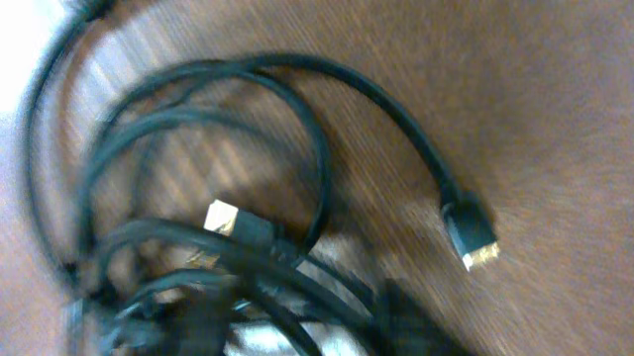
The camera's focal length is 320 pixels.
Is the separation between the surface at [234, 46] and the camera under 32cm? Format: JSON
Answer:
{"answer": true}
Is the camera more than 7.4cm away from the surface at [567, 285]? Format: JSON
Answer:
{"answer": true}
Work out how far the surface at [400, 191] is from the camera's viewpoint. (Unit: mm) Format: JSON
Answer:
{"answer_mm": 131}
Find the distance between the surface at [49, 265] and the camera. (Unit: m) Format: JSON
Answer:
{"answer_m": 0.141}
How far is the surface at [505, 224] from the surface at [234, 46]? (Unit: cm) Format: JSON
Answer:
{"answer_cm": 13.2}
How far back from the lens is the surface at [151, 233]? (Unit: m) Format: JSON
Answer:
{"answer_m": 0.133}
